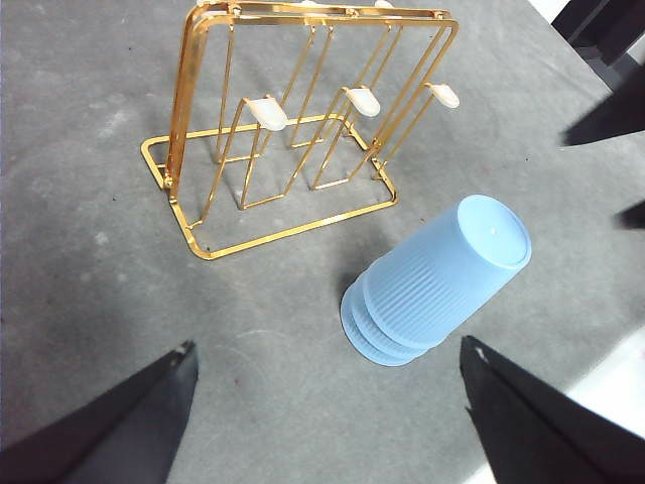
**how far till the fingertips are even with the white-tipped prongs
In centimeters, please. Reply in plain English.**
The white-tipped prongs is 17.7 cm ahead.

**Quick one: lateral offset from the jaws to the white-tipped prongs in centimeters? Reply in plain English.**
I'd say 3.8 cm left.

**As the gripper's camera sees it, which way, up or down, to aim at the white-tipped prongs? Reply in plain English.**
The answer is up.

